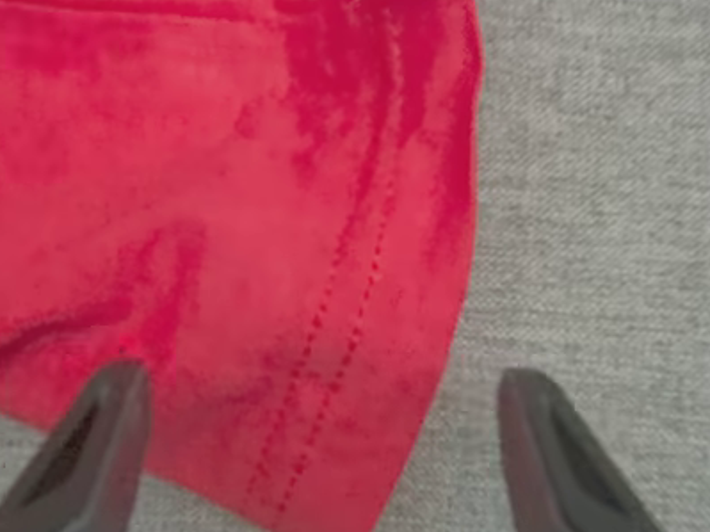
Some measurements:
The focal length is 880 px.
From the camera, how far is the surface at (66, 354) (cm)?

13.2 cm.

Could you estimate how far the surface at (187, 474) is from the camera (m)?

About 0.131 m.

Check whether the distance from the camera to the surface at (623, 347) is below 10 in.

yes

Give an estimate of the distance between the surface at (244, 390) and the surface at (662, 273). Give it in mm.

Around 67 mm.

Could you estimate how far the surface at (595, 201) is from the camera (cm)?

I'd estimate 14.2 cm.

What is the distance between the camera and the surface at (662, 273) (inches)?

It's about 5.5 in away.

